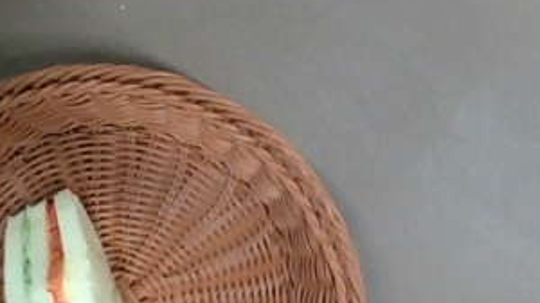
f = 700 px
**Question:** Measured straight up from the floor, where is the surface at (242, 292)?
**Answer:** 16 millimetres

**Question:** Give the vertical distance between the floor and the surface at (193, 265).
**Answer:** 18 millimetres

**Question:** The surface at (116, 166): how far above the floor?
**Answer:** 15 millimetres

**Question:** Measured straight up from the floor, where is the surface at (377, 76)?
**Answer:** 0 millimetres

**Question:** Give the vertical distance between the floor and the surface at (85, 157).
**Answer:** 16 millimetres

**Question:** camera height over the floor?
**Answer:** 428 millimetres

